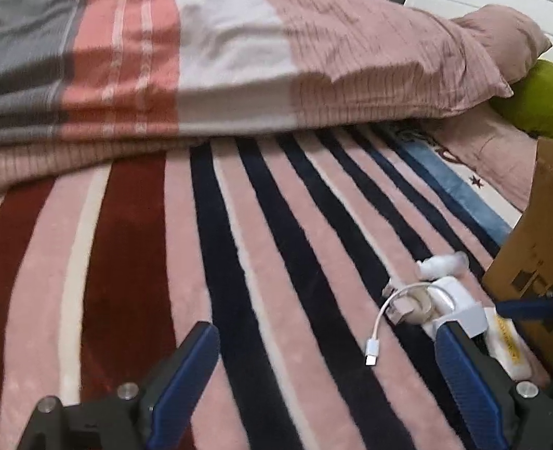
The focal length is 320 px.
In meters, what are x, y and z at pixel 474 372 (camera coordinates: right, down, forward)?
(0.058, 0.045, 0.075)

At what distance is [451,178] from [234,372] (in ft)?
1.535

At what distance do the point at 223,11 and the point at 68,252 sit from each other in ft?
1.258

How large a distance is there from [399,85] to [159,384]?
21.06 inches

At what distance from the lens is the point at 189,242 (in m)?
0.288

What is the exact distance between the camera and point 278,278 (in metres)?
0.270

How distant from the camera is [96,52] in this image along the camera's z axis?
31.6 centimetres

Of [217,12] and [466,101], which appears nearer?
[217,12]

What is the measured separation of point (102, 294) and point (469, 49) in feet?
2.185

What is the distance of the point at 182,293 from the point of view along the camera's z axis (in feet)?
0.798

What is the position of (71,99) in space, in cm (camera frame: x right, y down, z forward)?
(-25.6, -15.2, 30.9)

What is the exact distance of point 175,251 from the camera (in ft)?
0.913

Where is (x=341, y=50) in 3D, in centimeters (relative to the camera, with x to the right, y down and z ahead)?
(9.2, -27.3, 43.7)

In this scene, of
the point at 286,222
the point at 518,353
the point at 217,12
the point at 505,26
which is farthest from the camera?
the point at 505,26

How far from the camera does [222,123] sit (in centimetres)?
41.0

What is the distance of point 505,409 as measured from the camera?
56 mm

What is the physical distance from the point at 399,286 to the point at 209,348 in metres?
0.205

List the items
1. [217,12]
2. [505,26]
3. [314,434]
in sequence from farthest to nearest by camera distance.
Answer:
[505,26], [217,12], [314,434]

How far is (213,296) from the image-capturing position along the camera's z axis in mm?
245

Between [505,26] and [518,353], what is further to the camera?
[505,26]

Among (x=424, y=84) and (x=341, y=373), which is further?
(x=424, y=84)

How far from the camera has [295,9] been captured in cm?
45.0

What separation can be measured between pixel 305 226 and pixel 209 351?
0.774 ft
